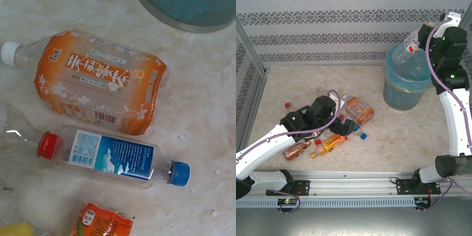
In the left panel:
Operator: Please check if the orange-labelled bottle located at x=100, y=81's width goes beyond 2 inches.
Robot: Yep
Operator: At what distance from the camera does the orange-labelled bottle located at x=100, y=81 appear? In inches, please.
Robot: 11 inches
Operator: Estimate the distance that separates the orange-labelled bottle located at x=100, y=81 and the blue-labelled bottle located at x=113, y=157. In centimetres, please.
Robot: 9 centimetres
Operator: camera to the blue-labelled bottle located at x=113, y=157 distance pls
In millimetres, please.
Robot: 282 millimetres
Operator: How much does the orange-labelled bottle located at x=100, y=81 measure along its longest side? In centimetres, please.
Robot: 18 centimetres
